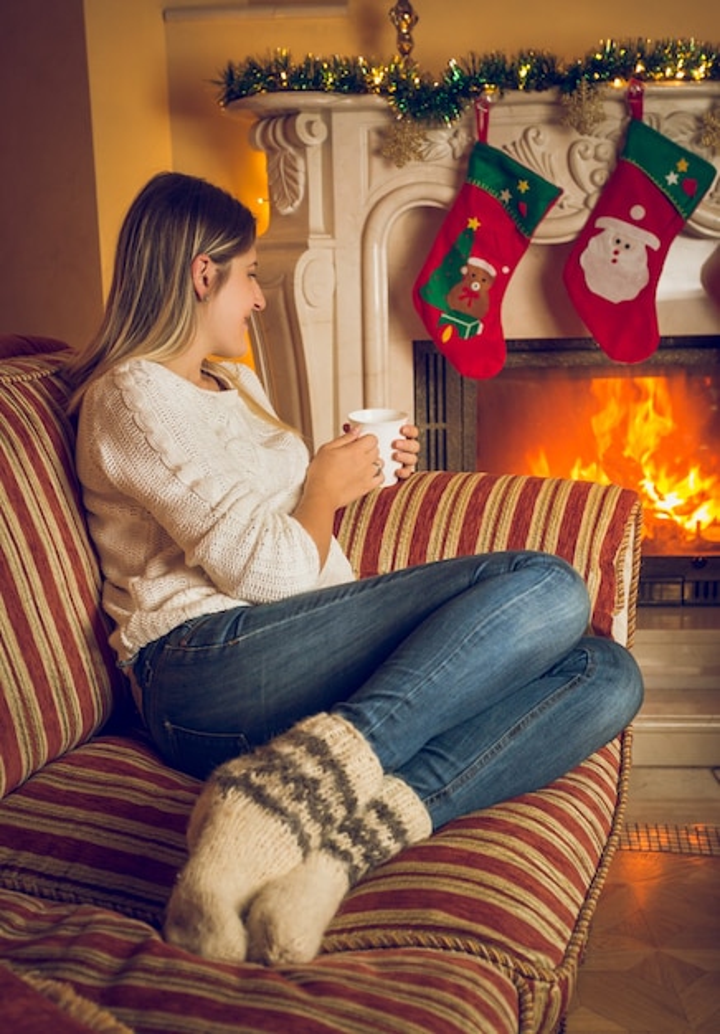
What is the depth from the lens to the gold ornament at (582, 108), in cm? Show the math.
Edges: (582, 80), (582, 135)
True span across the line of sight ≈ 12.1 cm
Span in pixels = 135 - 80 = 55 px
Focal length ≈ 1180 px
Distance from the camera = focal length * true span / span in pixels = 1180 * 12.1 / 55 = 259.6 cm
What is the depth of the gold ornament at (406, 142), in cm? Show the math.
Edges: (398, 116), (398, 168)
True span across the line of sight ≈ 11.8 cm
Span in pixels = 168 - 116 = 52 px
Distance from the camera = focal length * true span / span in pixels = 1180 * 11.8 / 52 = 267.8 cm
